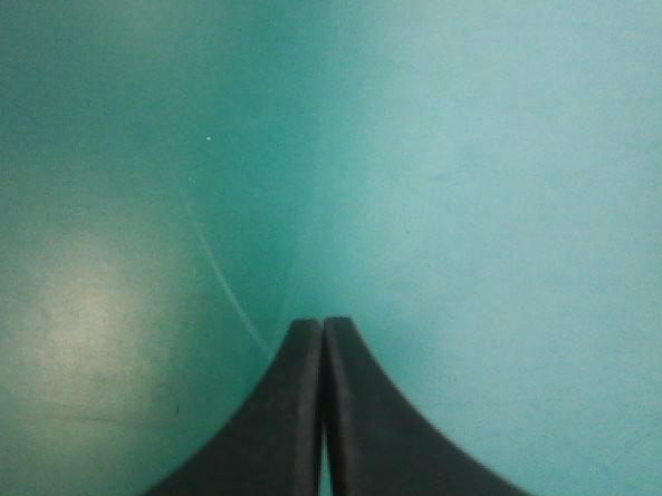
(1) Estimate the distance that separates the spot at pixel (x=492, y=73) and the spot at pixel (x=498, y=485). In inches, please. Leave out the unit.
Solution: 6.9
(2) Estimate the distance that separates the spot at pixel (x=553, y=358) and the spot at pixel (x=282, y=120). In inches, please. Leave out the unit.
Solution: 5.2
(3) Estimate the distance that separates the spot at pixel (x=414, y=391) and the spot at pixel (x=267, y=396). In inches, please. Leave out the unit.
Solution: 5.0
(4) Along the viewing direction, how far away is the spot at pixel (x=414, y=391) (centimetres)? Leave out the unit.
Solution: 20.3
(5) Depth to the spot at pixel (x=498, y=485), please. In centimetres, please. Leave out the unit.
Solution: 6.4
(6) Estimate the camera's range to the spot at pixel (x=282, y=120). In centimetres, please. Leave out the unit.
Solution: 20.4
